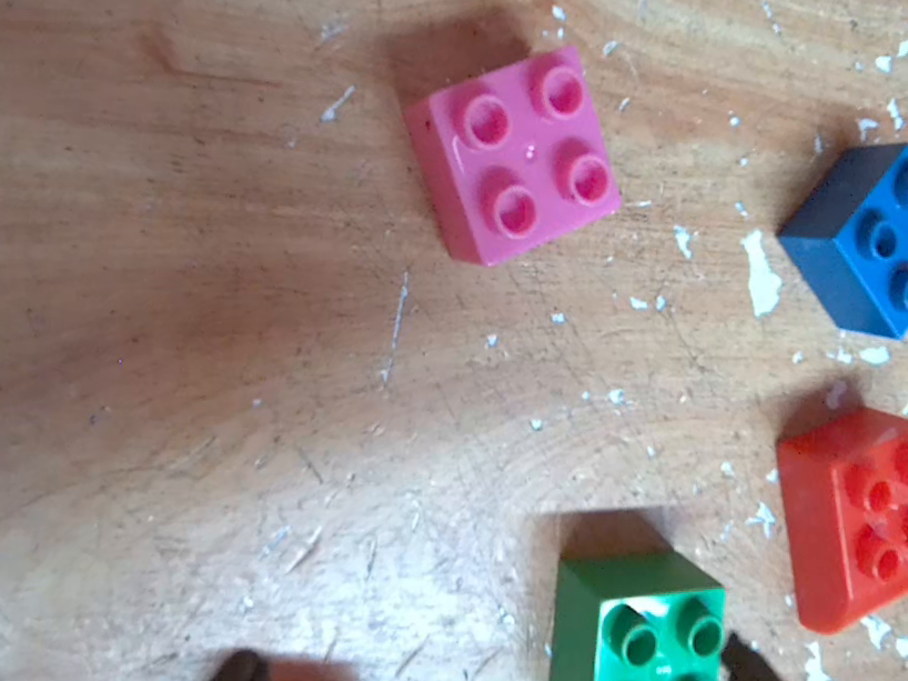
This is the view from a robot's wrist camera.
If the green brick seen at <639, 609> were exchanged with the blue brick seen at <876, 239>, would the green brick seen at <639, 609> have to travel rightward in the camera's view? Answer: yes
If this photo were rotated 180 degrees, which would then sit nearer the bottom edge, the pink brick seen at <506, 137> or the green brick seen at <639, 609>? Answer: the pink brick
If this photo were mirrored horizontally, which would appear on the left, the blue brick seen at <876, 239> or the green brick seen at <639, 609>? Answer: the blue brick
